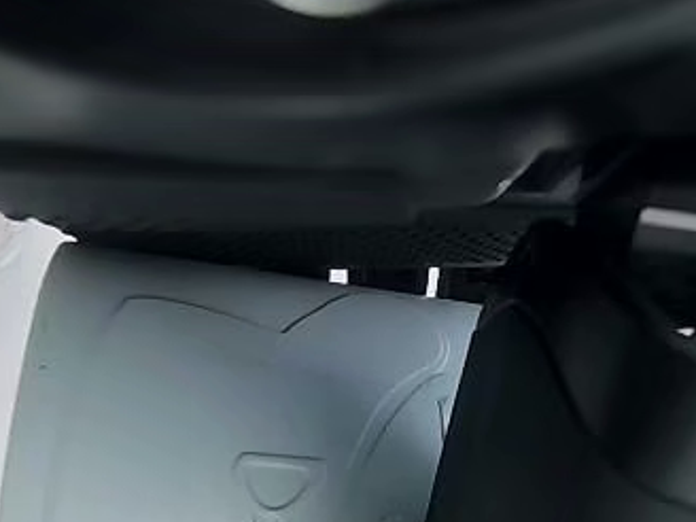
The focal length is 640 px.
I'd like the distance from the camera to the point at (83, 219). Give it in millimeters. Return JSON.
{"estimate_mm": 69}
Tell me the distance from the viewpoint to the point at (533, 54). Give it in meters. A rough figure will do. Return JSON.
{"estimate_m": 0.05}
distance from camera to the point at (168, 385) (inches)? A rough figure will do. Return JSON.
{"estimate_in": 3}
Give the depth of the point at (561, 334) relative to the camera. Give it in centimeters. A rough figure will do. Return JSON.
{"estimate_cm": 6}
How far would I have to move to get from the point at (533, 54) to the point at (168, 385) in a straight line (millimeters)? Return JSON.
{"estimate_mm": 59}
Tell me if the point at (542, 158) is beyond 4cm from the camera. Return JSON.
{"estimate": true}
